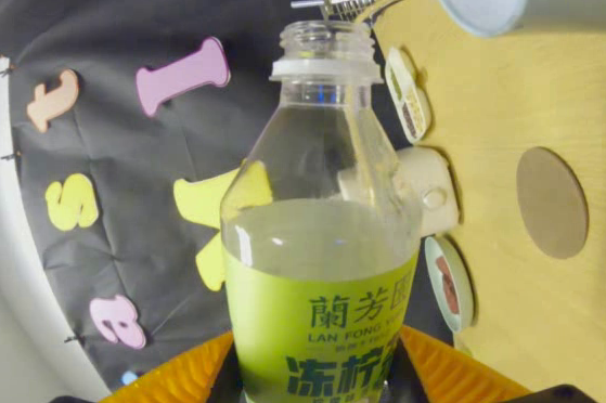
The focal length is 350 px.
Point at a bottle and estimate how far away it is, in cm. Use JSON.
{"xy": [319, 208], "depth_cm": 8.4}
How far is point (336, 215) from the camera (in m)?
0.084
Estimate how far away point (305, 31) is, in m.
0.088
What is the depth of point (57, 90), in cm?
88.6
